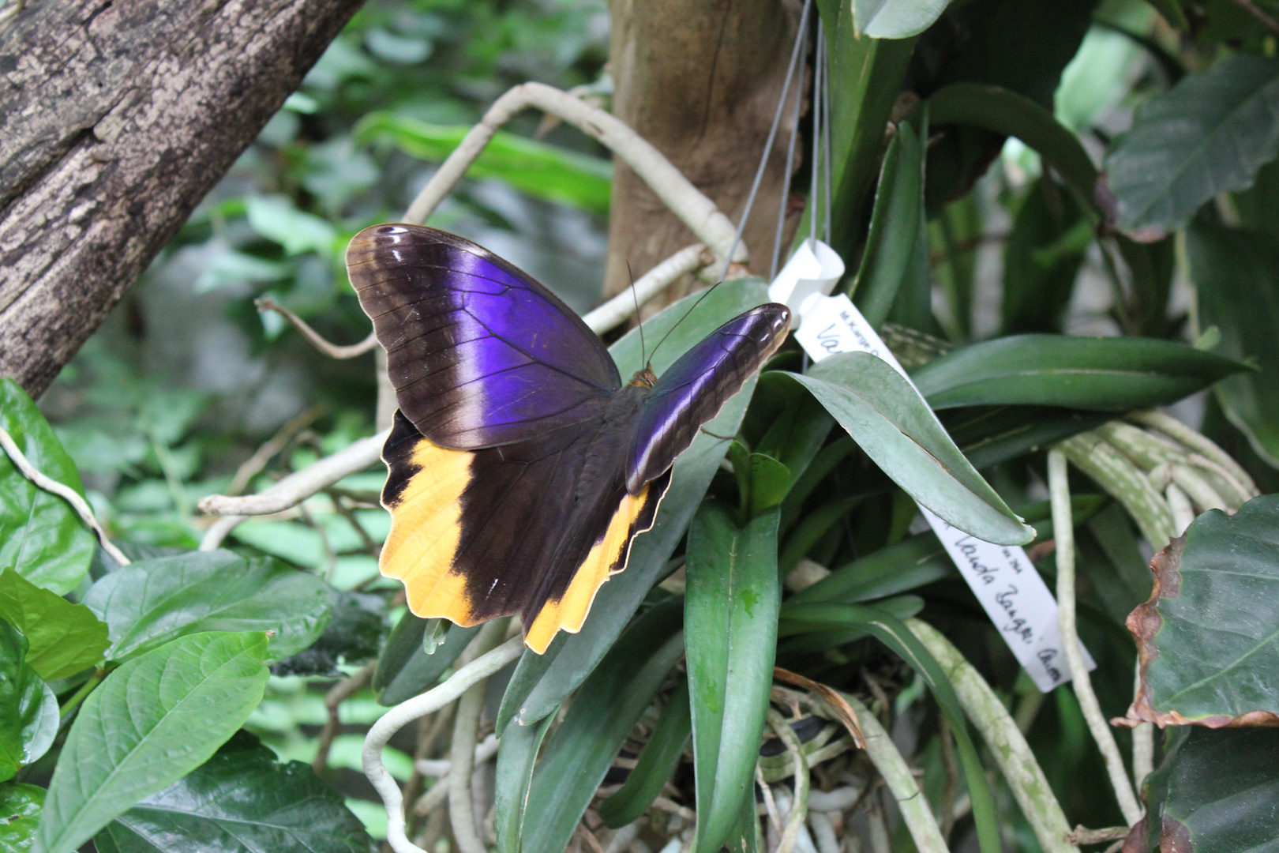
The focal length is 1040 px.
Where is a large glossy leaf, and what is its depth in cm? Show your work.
Position in the image: (670, 516)
Opposite edges: (525, 724), (744, 279)
Size in pixels = sqrt((744 - 525)^2 + (724 - 279)^2) = 496 px
Physical size: about 11.9 cm
Depth = focal length * physical size / size in pixels = 1040 * 11.9 / 496 = 25.0 cm
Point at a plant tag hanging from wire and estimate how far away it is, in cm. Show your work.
Position in the image: (969, 553)
Opposite edges: (792, 257), (1064, 679)
Size in pixels = sqrt((1064 - 792)^2 + (679 - 257)^2) = 502 px
Physical size: about 13.7 cm
Depth = focal length * physical size / size in pixels = 1040 * 13.7 / 502 = 28.4 cm
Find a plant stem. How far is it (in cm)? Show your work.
Position in the image: (1070, 641)
Opposite edges: (1048, 453), (1128, 821)
Size in pixels = sqrt((1128 - 1048)^2 + (821 - 453)^2) = 377 px
Physical size: about 10.1 cm
Depth = focal length * physical size / size in pixels = 1040 * 10.1 / 377 = 27.9 cm
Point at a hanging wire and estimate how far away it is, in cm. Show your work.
Position in the image: (789, 159)
Opposite edges: (774, 276), (804, 18)
Size in pixels = sqrt((804 - 774)^2 + (276 - 18)^2) = 260 px
Physical size: about 7.3 cm
Depth = focal length * physical size / size in pixels = 1040 * 7.3 / 260 = 29.2 cm
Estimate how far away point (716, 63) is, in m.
0.337
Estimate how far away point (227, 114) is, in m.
0.311
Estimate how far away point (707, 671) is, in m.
0.235
